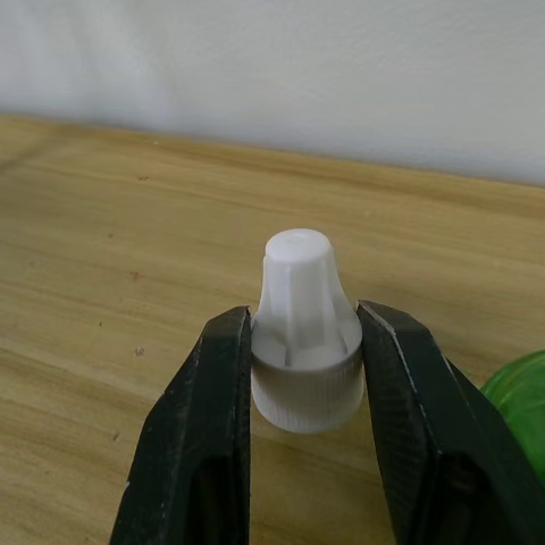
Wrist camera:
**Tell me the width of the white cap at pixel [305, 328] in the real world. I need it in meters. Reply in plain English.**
Maybe 0.023 m.

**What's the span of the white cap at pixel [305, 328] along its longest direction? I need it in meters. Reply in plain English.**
0.043 m end to end.

